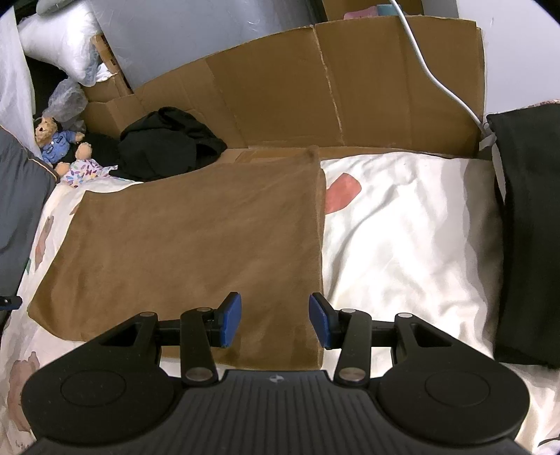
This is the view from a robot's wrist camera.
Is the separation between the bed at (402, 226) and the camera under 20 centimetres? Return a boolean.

false

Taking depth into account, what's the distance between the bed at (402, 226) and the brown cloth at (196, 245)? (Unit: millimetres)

256 millimetres

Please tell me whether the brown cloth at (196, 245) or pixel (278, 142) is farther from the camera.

pixel (278, 142)

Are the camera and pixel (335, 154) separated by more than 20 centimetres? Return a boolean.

true

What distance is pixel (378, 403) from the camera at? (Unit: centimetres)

4.7 centimetres

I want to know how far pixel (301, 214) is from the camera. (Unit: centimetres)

31.2 centimetres

